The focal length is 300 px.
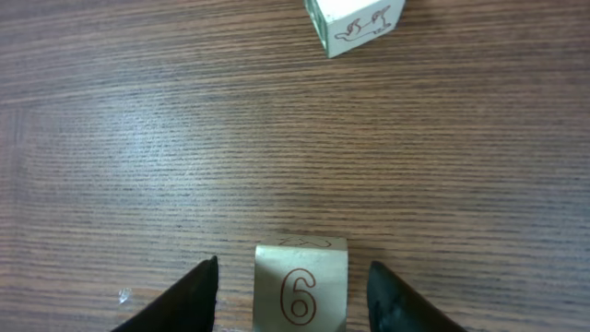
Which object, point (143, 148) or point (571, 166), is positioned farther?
point (143, 148)

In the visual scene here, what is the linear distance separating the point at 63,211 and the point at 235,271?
0.307ft

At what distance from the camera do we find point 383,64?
127 millimetres

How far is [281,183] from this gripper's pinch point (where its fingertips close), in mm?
45

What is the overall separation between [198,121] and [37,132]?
9.0cm

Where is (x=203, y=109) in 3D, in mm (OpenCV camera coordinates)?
(-41, -26, 139)

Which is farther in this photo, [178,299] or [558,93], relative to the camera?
[558,93]

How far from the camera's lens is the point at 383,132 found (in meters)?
0.125

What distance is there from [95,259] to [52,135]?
6.8cm

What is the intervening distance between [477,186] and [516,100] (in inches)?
1.47

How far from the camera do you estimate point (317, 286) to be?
0.090m

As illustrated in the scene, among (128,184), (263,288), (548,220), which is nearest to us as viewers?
(263,288)

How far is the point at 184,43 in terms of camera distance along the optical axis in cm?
14.4

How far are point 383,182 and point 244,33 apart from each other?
0.092 meters

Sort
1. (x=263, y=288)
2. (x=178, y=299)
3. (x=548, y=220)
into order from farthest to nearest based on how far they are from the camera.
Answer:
(x=548, y=220) → (x=263, y=288) → (x=178, y=299)

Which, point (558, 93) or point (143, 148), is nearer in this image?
point (558, 93)

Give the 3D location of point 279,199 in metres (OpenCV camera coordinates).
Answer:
(-0.005, 0.015, 0.129)

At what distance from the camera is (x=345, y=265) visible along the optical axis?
90mm

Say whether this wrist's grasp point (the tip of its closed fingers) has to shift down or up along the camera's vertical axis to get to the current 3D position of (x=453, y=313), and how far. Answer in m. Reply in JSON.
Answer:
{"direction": "down", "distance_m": 0.023}

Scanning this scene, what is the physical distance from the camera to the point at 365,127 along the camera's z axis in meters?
0.126

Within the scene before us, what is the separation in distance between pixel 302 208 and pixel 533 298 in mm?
93

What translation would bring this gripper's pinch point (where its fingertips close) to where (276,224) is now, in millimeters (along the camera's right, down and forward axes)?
(-7, -9, 34)

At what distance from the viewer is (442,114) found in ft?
0.399

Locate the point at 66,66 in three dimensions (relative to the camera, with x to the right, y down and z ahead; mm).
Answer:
(-117, -51, 154)

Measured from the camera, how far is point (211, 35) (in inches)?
5.58

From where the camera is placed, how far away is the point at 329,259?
90 mm

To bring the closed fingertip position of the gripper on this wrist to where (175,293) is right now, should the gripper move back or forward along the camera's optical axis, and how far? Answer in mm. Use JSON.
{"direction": "back", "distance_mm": 26}
